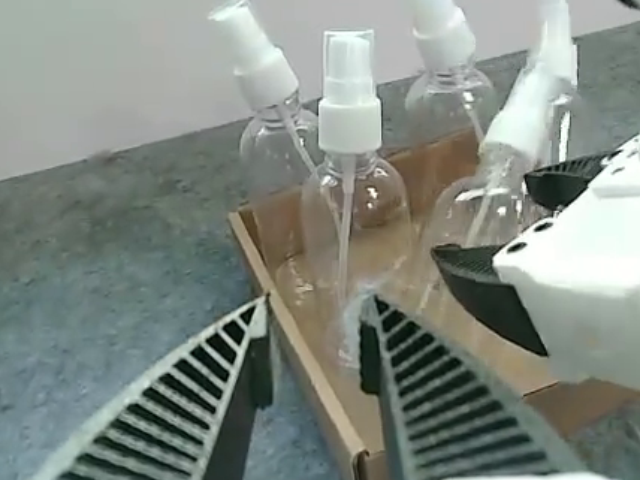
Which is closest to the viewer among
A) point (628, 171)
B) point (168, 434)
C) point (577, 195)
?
point (168, 434)

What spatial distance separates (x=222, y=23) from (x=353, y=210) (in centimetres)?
8.9

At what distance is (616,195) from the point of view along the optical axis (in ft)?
0.554

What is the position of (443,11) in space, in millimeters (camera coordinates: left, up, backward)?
(-50, 92, -269)

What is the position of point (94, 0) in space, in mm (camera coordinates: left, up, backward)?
(139, 148, -410)

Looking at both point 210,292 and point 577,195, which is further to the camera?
point 210,292

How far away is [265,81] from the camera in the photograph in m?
0.269

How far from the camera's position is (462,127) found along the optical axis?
313 mm

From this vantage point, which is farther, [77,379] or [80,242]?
[80,242]

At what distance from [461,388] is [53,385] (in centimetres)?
26.0

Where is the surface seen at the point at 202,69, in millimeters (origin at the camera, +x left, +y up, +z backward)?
(80, 116, -454)

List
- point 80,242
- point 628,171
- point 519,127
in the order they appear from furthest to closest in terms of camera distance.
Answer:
point 80,242
point 519,127
point 628,171

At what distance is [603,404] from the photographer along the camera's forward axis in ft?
0.875

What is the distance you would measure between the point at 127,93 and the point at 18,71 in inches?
2.67

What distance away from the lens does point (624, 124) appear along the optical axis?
42.1cm

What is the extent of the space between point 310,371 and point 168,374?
143 mm

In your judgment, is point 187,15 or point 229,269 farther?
point 187,15

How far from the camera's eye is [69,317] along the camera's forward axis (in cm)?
34.6

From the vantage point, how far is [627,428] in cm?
26.3

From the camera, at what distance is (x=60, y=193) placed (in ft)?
1.433

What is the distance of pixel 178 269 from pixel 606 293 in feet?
0.841

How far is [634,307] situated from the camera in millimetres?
145

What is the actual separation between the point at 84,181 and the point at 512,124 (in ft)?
0.965
